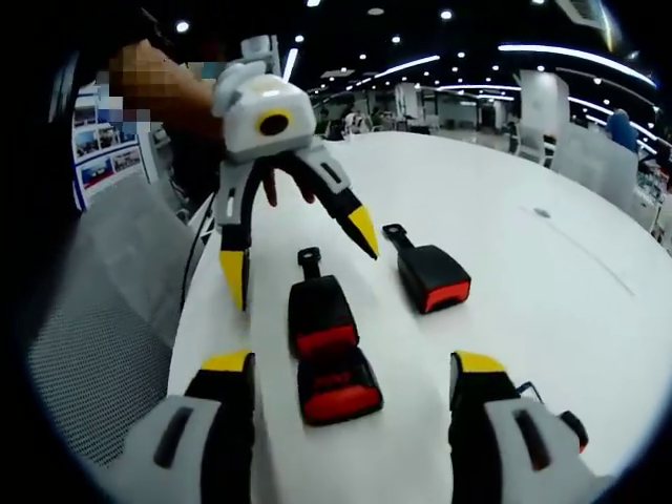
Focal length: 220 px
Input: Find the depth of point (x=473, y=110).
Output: About 163.0 inches.
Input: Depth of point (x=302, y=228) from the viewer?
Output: About 13.2 inches.
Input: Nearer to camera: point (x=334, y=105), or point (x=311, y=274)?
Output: Point (x=311, y=274).
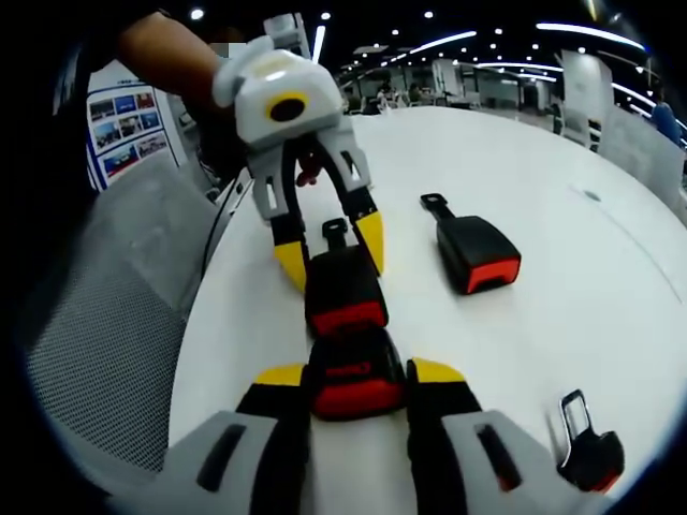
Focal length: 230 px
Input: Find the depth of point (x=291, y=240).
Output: About 6.6 inches.
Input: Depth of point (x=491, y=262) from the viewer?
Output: About 5.2 inches.
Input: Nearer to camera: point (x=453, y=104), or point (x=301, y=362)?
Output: Point (x=301, y=362).
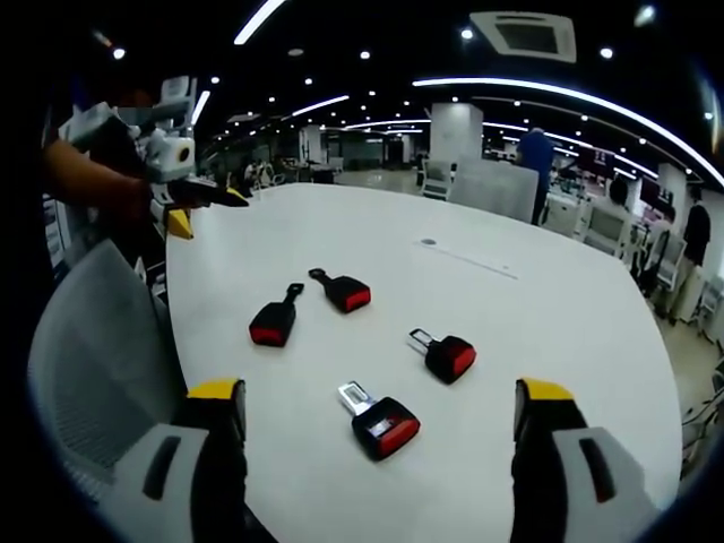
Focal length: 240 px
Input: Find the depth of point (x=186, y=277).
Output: About 17.2 inches.
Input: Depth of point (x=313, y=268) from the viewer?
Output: About 18.1 inches.
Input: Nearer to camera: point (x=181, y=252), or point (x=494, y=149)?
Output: Point (x=181, y=252).
